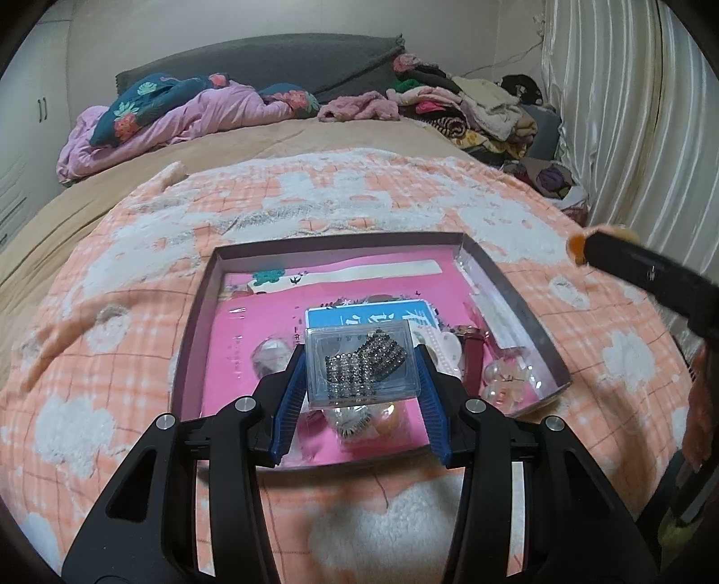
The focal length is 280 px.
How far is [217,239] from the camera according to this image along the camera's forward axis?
1.136ft

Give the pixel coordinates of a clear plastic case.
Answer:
[360, 366]

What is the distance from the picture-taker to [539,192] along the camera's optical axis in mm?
1209

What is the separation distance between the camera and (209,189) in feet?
1.598

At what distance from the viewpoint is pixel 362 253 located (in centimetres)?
31.9

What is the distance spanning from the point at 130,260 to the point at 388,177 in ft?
1.704

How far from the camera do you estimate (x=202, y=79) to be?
1.074 metres

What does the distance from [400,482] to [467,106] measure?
5.940 feet

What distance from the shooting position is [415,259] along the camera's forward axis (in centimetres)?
33.1

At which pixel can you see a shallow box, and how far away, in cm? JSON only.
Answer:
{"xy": [197, 315], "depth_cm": 21.2}

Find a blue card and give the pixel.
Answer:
(373, 317)

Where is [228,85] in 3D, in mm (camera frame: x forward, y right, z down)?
(1229, -798, -1232)

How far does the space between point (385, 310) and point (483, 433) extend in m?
0.204

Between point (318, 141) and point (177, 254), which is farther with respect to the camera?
point (318, 141)

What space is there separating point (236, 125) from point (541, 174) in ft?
5.304

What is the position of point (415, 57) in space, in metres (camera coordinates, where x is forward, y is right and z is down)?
(1.412, 0.397, -1.592)

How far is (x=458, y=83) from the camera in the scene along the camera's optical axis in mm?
1436

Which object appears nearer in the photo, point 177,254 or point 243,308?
point 243,308

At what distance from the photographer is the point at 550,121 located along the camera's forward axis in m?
1.253

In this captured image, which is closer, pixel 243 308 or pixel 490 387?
pixel 490 387
